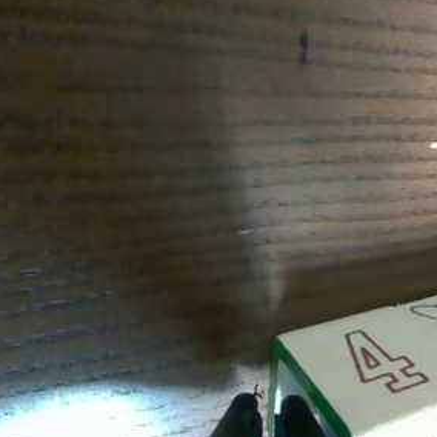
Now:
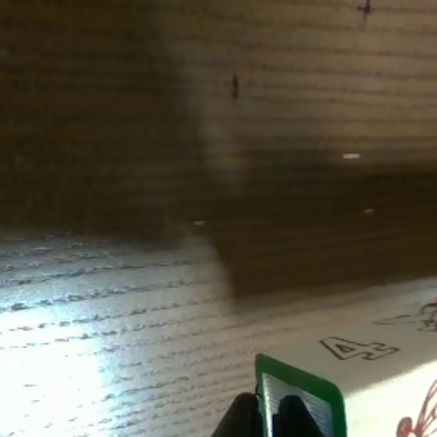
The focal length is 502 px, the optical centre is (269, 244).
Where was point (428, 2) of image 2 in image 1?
out of view
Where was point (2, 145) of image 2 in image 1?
out of view
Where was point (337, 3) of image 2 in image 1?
out of view
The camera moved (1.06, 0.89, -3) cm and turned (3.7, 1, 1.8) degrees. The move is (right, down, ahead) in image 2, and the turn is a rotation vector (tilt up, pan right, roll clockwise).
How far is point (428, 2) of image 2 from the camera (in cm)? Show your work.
Same point in image 1: out of view, so can't triangulate
Depth by eye ≈ 12.7 cm
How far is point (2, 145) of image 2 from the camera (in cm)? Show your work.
Same point in image 1: out of view, so can't triangulate
Depth by eye ≈ 9.2 cm
